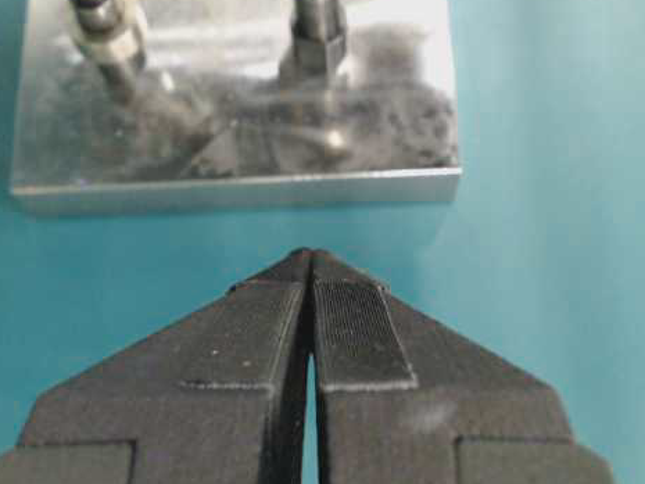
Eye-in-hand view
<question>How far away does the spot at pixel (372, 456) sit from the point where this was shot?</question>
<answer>I'd say 7.9cm.</answer>
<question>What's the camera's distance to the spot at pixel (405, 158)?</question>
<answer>I'd say 27.3cm.</answer>
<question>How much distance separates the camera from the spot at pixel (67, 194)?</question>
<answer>Roughly 27.8cm.</answer>
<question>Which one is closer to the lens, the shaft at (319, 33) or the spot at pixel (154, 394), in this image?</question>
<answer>Looks like the spot at pixel (154, 394).</answer>
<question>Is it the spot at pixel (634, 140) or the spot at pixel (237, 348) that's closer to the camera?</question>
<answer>Looks like the spot at pixel (237, 348).</answer>
